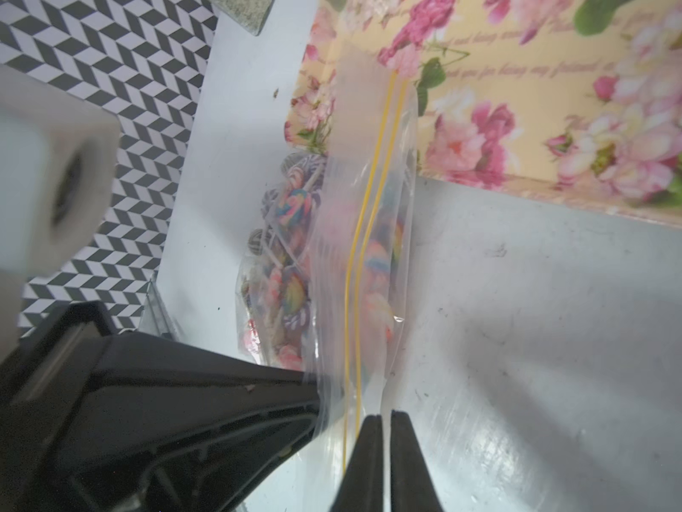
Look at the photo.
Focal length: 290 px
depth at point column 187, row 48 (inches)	21.6
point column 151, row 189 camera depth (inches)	22.9
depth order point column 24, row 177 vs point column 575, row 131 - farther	point column 575, row 131
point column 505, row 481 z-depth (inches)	4.0
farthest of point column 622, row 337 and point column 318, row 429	point column 318, row 429
